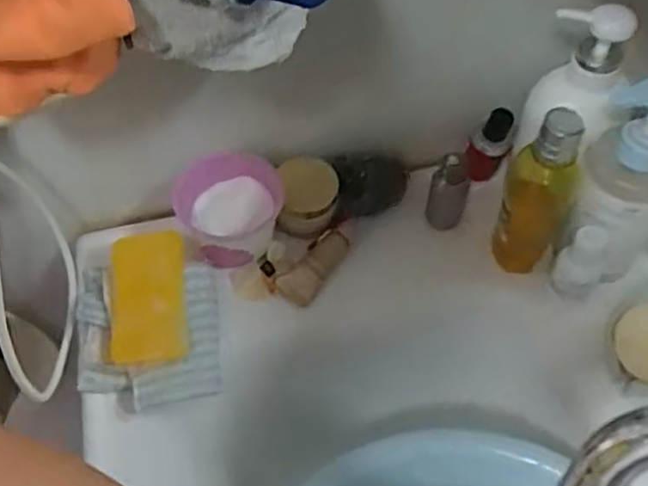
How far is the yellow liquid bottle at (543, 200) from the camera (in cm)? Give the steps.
Edge pixels: (560, 107), (515, 274)
Physical span ~ 13.4 cm
Span in pixels = sqrt((560 - 515)**2 + (274 - 107)**2) = 173 px
Focal length ~ 680 px
Distance = focal length * physical span / span in pixels = 680 * 13.4 / 173 = 52.7 cm
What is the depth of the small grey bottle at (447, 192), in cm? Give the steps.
Edge pixels: (457, 153), (440, 231)
Physical span ~ 6.8 cm
Span in pixels = sqrt((457 - 440)**2 + (231 - 153)**2) = 80 px
Distance = focal length * physical span / span in pixels = 680 * 6.8 / 80 = 57.8 cm
